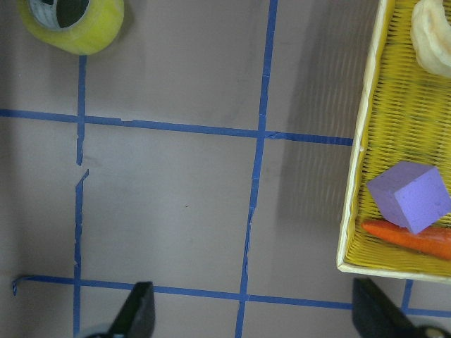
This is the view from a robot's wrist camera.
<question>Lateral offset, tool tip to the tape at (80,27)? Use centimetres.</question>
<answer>Left: 18.1 centimetres.</answer>
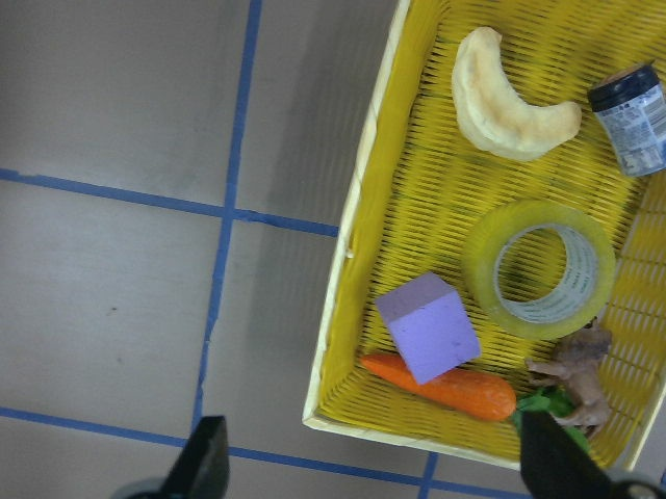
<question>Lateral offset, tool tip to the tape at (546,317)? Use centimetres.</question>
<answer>Right: 16.0 centimetres.</answer>
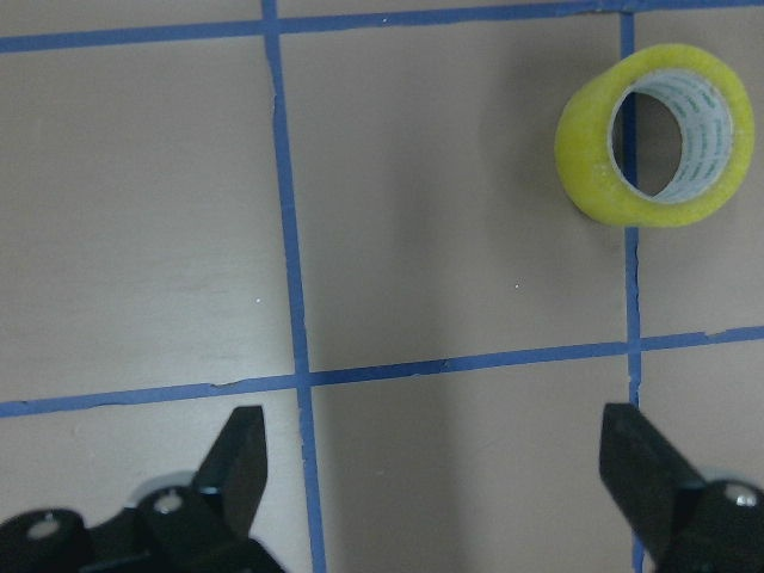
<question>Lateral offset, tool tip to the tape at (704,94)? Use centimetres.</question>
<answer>Right: 18.1 centimetres.</answer>
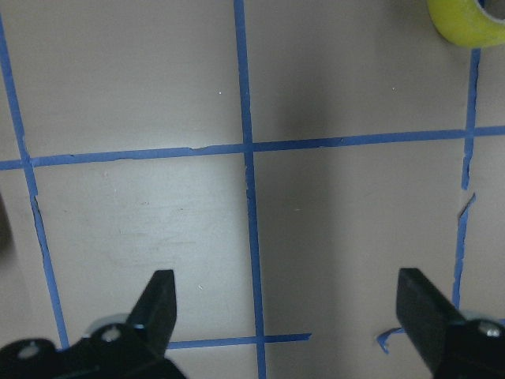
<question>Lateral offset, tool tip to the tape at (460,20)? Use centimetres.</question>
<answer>Right: 16.6 centimetres.</answer>
